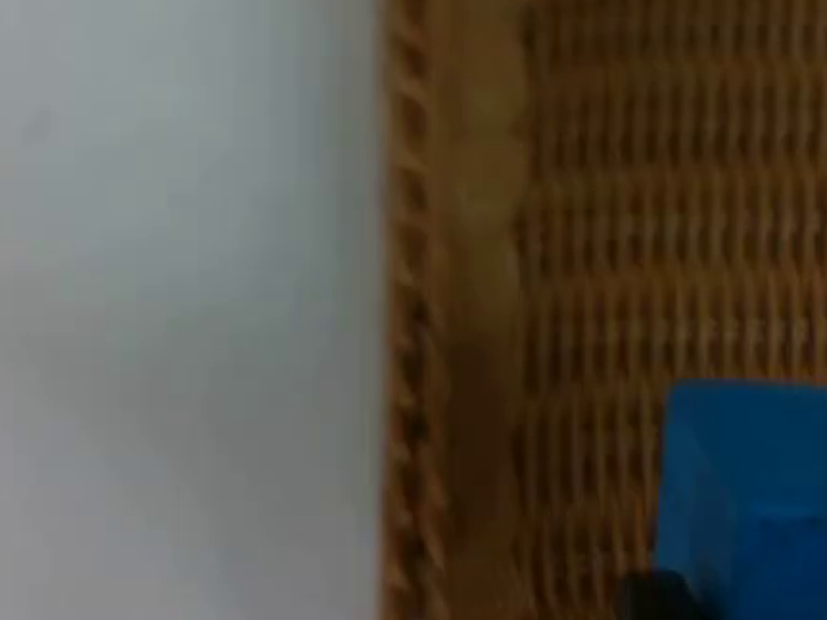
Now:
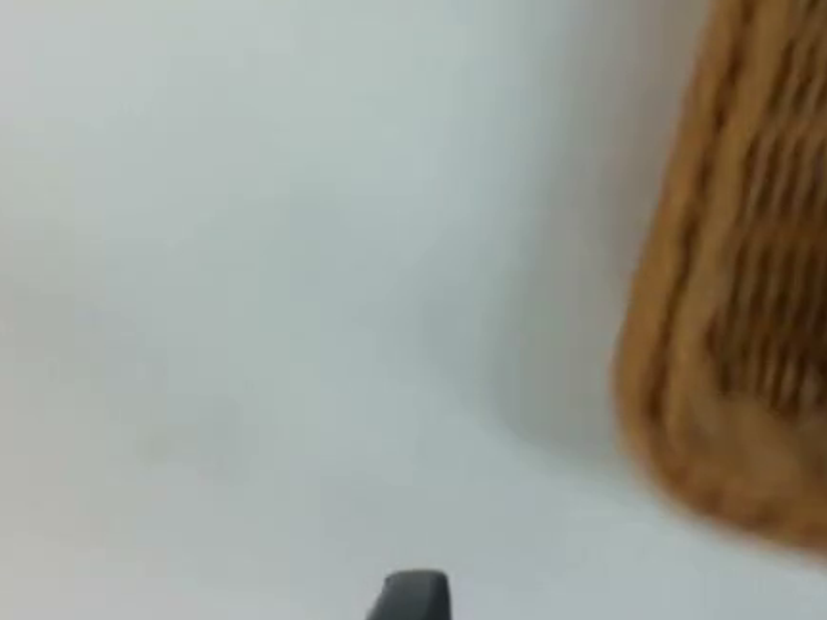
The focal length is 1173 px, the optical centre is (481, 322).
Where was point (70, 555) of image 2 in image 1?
out of view
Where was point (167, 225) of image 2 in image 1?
out of view
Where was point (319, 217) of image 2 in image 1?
out of view
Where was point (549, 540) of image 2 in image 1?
out of view
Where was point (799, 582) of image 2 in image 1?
out of view
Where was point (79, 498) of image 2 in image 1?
out of view
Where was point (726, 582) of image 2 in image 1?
out of view
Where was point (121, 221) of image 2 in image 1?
out of view
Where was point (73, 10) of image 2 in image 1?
out of view
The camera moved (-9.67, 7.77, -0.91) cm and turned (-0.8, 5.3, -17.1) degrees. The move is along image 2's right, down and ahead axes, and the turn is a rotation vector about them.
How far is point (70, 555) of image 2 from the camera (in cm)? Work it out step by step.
In image 1: out of view, so can't triangulate
Estimated depth ≈ 29.5 cm
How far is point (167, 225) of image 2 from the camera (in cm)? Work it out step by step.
In image 1: out of view, so can't triangulate
Estimated depth ≈ 29.6 cm
